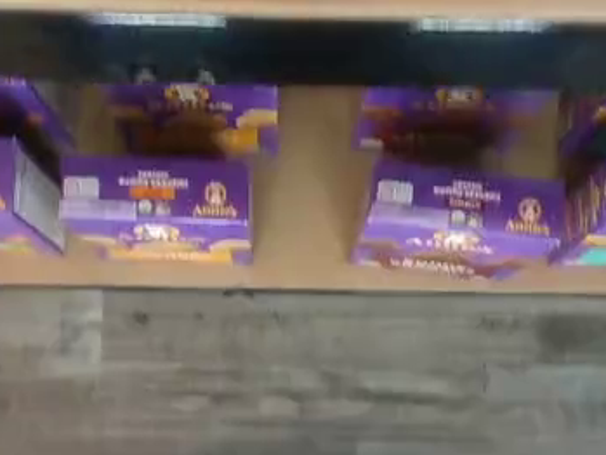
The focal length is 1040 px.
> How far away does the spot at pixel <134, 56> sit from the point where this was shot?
Depth: 34.2 centimeters.
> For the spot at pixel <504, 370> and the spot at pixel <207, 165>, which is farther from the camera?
It would be the spot at pixel <504, 370>.
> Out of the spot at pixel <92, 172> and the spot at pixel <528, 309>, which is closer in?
That would be the spot at pixel <92, 172>.
